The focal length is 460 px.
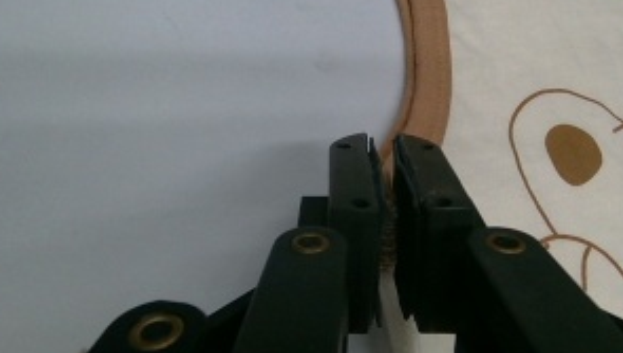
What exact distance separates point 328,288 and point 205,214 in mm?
52

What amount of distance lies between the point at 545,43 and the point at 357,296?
0.135 meters

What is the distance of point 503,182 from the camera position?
13.3 centimetres

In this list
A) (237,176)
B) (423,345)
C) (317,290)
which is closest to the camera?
(317,290)

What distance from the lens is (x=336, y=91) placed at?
0.131m

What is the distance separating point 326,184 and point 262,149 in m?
0.019

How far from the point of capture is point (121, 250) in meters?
0.101

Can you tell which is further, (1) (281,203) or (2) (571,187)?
(2) (571,187)

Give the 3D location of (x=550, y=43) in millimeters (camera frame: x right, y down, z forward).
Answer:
(90, -50, 164)

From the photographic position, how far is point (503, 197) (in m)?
0.131

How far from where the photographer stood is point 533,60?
0.158m

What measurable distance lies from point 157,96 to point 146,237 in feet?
0.118

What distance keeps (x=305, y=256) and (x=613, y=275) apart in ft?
0.362

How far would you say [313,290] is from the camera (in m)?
0.064

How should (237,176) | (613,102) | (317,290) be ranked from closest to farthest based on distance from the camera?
(317,290) → (237,176) → (613,102)

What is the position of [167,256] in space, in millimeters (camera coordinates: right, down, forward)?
(-31, 17, 103)

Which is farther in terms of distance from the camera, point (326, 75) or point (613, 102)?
point (613, 102)

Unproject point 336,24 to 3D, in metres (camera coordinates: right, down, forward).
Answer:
(0.008, -0.047, 0.140)

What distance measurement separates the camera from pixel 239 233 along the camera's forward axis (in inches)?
4.27

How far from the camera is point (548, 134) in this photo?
0.476ft

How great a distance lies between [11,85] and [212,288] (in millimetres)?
65

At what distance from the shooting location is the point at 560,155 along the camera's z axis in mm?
143
